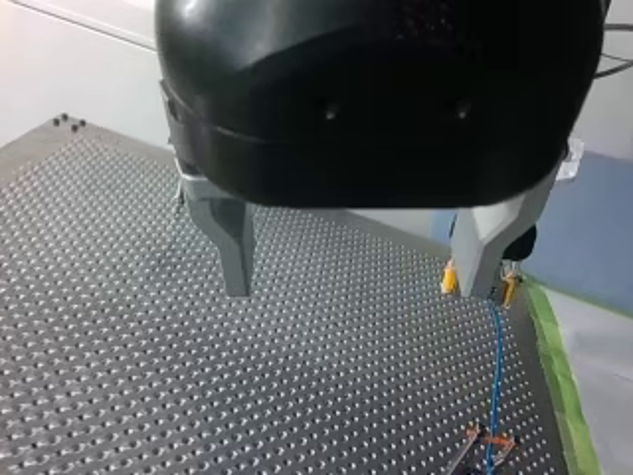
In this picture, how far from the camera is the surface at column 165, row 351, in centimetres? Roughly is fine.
It's 60 centimetres away.

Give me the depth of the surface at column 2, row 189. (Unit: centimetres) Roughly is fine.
It's about 76 centimetres away.

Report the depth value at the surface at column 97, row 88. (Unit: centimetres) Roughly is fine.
Around 151 centimetres.

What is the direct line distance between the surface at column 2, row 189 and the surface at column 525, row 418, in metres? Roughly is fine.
Around 0.70 metres, point to point.

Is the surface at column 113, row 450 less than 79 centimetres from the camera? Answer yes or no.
yes

